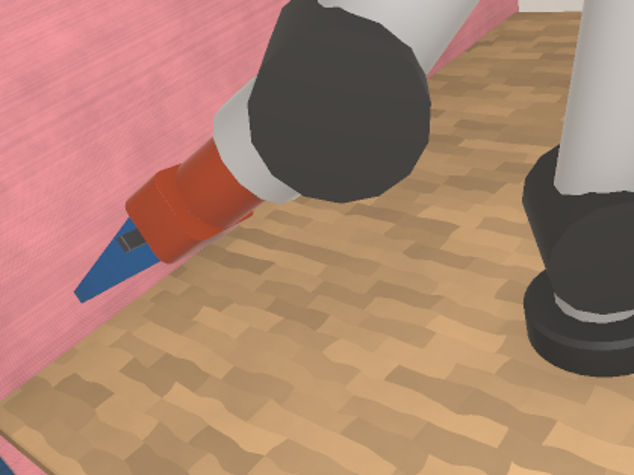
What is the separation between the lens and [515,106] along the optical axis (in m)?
0.912

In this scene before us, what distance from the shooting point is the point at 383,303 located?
0.646 meters

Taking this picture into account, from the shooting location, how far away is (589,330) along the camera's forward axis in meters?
0.494

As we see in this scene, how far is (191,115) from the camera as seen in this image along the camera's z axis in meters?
0.784

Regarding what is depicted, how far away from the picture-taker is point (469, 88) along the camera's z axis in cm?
100.0
